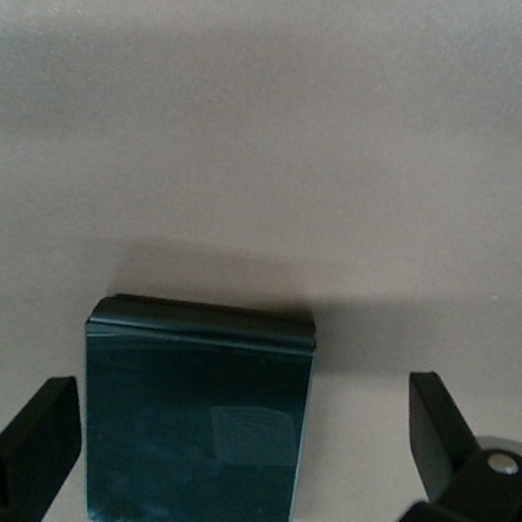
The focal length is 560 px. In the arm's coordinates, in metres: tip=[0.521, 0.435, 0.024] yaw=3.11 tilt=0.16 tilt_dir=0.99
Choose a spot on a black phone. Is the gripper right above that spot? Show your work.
Black phone: pixel (197, 427)
Spot straight below the gripper: (247, 372)
Gap right in the picture ≈ -0.017 m
Gap up in the picture ≈ -0.022 m
Picture right, in the arm's axes = (cos(yaw), sin(yaw)) = (cos(3.11), sin(3.11)) = (-1.000, 0.032)
Picture up, in the arm's axes = (-sin(yaw), cos(yaw)) = (-0.032, -1.000)
Move = gap right · picture right + gap up · picture up = -0.017 · (-1.000, 0.032) + (-0.022) · (-0.032, -1.000) = (0.018, 0.021) m
Target = tip + move = (0.521, 0.435) + (0.018, 0.021) = (0.539, 0.456) m
Distance to move = √(0.018² + 0.021²) = 0.028 m
Lined up (within 0.02 m)? 0.028 ≥ 0.02, so no
